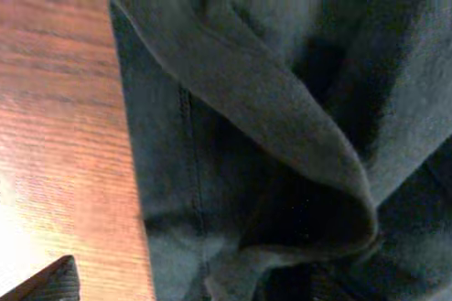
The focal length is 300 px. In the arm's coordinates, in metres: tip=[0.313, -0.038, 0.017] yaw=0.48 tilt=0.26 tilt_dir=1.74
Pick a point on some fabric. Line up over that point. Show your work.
Fabric: pixel (304, 101)
Spot straight below the gripper: (185, 234)
Offset right in the picture ≈ 0.044 m
Offset up in the picture ≈ 0.054 m
Picture right, in the arm's axes = (cos(yaw), sin(yaw)) = (cos(0.48), sin(0.48)) = (0.887, 0.462)
Picture up, in the arm's axes = (-sin(yaw), cos(yaw)) = (-0.462, 0.887)
Move = offset right · picture right + offset up · picture up = 0.044 · (0.887, 0.462) + 0.054 · (-0.462, 0.887) = (0.014, 0.068) m
New position = tip + move = (0.313, -0.038) + (0.014, 0.068) = (0.327, 0.030) m
Length of the move = √(0.014² + 0.068²) = 0.069 m
Lined up already (within 0.02 m)? 0.069 ≥ 0.02, so no
